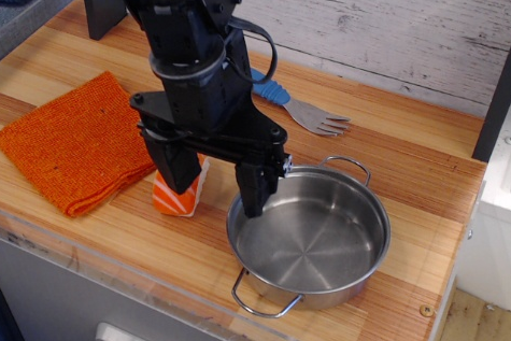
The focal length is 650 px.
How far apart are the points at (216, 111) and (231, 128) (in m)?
0.013
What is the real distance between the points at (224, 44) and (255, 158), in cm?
6.4
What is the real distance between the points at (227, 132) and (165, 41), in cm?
6.2
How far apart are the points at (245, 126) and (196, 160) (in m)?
0.079
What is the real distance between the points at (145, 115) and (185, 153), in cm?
3.6
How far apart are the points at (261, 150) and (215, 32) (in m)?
0.070
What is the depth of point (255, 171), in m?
0.357
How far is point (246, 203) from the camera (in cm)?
38.4
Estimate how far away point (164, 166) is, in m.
0.401
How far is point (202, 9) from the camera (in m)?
0.318
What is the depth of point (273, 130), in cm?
35.0
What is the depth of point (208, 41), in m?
0.329
